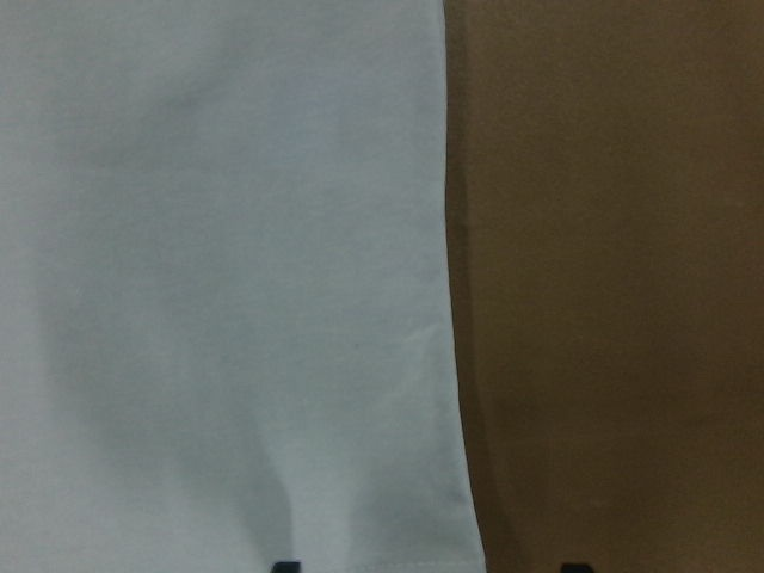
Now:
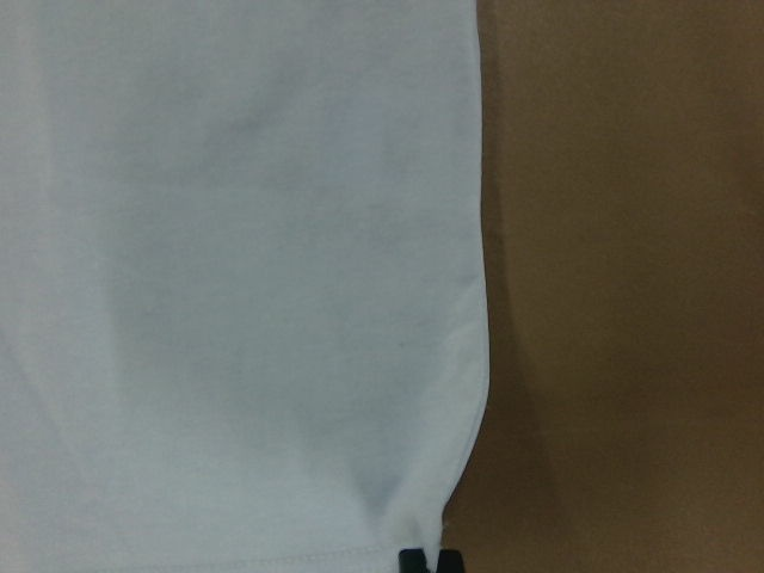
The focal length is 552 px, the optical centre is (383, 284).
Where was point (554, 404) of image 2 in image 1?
[524, 412]
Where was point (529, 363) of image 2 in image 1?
[497, 367]
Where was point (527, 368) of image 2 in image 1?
[494, 372]
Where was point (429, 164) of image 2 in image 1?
[389, 147]
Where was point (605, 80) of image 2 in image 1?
[580, 59]
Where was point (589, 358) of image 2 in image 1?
[562, 362]
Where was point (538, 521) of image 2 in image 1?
[507, 541]
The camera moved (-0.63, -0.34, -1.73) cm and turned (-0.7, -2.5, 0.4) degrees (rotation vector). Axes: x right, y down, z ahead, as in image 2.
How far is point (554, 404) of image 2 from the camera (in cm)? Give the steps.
In image 1: (524, 412)
Lens distortion: small
With the camera's turn undone = (524, 412) rotated by (0.7, 2.5, -0.4) degrees = (550, 405)
Parallax in x = 550 − 554 = -4 px, too small to triangulate
Depth by eye ≈ 17.7 cm
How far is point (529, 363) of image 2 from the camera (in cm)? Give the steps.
In image 1: (497, 367)
Lens distortion: small
With the camera's turn undone = (497, 367) rotated by (0.7, 2.5, -0.4) degrees = (523, 360)
Parallax in x = 523 − 529 = -6 px, too small to triangulate
Depth by eye ≈ 17.7 cm
